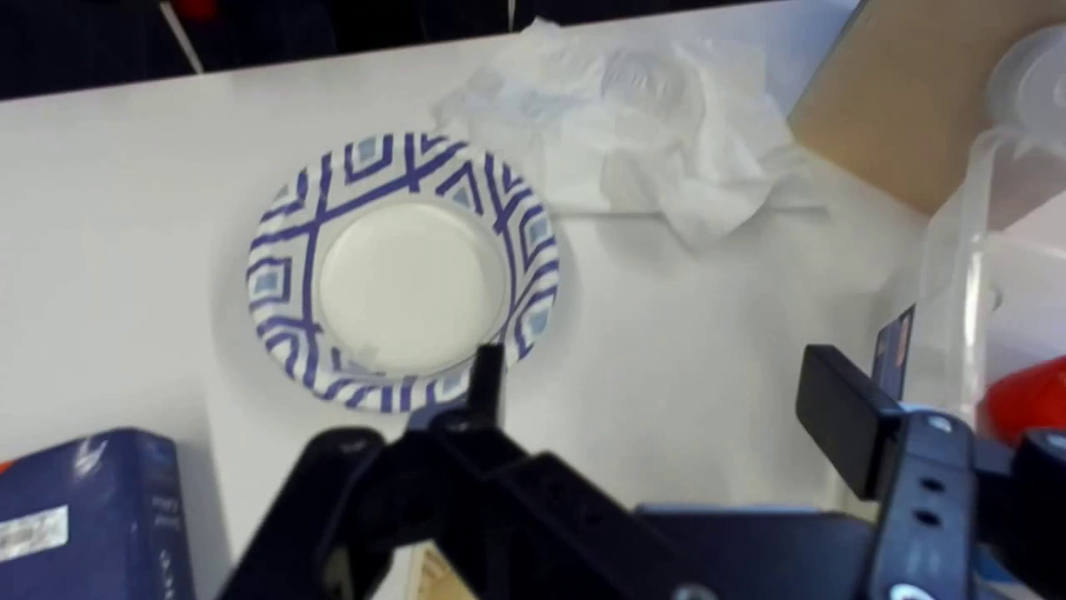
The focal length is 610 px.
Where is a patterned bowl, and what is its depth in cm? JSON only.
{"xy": [409, 284], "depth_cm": 33.1}
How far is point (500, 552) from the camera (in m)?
0.099
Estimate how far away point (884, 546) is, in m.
0.077
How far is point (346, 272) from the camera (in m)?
0.329
